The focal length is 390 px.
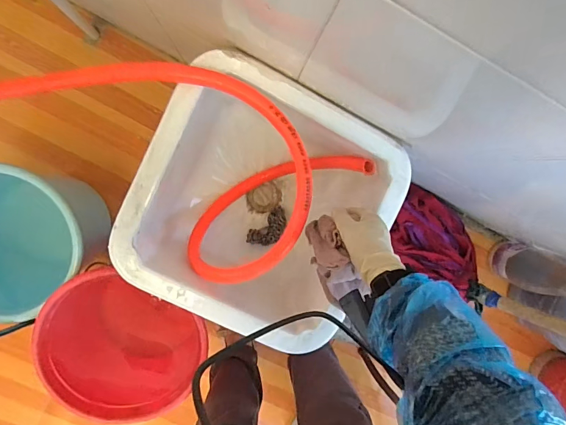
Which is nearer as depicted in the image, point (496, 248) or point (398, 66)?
point (398, 66)

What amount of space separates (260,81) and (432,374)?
1.443ft

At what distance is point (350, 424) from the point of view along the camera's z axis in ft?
1.996

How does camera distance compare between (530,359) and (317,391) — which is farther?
(530,359)

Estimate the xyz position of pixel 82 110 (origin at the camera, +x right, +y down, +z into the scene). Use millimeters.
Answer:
(-463, -235, 897)

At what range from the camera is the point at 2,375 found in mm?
1038

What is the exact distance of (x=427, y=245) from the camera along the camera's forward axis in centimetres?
94.0

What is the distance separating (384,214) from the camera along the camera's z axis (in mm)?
598

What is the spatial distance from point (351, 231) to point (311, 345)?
0.220 meters

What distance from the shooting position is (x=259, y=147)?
77.8 cm

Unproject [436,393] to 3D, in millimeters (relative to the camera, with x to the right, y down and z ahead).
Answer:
(129, 152, 322)

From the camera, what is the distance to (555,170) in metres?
0.854

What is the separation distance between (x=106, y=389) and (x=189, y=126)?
65.0cm

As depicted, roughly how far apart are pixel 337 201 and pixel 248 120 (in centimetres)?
23.1

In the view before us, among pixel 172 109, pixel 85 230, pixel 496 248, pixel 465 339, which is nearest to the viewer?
pixel 465 339

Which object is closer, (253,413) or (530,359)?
(253,413)

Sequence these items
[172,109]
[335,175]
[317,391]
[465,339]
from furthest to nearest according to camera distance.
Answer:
1. [335,175]
2. [317,391]
3. [172,109]
4. [465,339]

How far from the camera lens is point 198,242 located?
702 millimetres

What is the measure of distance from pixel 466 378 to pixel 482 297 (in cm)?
69.5

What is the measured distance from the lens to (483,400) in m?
0.306

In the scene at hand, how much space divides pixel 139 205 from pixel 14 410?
888 mm

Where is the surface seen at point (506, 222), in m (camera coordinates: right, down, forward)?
(0.596, 0.027, 1.020)

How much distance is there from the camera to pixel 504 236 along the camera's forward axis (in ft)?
3.430
